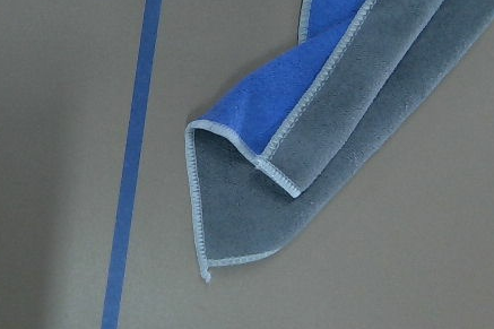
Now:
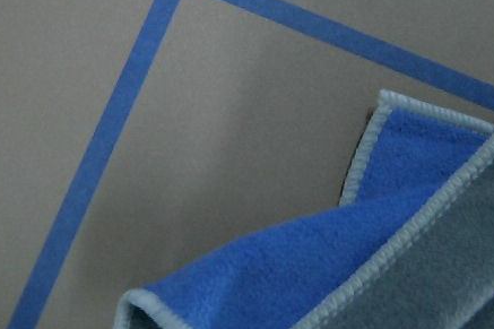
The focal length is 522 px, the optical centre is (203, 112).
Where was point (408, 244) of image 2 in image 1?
[341, 55]
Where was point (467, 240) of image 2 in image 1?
[373, 43]
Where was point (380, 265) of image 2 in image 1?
[328, 70]
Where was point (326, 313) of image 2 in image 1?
[303, 105]
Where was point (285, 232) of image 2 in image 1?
[270, 66]
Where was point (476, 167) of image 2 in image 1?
[372, 2]
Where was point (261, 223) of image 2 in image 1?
[255, 67]
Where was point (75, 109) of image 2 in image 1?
[124, 27]
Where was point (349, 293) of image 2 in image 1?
[314, 90]
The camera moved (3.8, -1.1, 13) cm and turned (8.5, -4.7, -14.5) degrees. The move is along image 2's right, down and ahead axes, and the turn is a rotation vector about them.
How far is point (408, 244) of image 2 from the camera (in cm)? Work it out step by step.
In image 1: (341, 55)
Lens distortion: small
Without the rotation = (341, 55) rotated by (-8.5, 4.7, 14.5) degrees = (388, 174)
Parallax in y = 174 - 244 = -70 px
Pixels from centre = 174 - 112 = 62 px
Depth = (focal length · move down - pixels from centre · move ahead) / parallax = (522 · (-1.1) - 62 · 13) / (-70) = (-574.2 - 806) / (-70) = -1380.2 / (-70) = 19.7 cm
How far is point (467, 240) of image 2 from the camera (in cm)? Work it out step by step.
In image 1: (373, 43)
Lens distortion: small
Without the rotation = (373, 43) rotated by (-8.5, 4.7, 14.5) degrees = (423, 171)
Parallax in y = 171 - 240 = -69 px
Pixels from centre = 171 - 112 = 59 px
Depth = (focal length · move down - pixels from centre · move ahead) / parallax = (522 · (-1.1) - 59 · 13) / (-69) = (-574.2 - 767) / (-69) = -1341.2 / (-69) = 19.4 cm
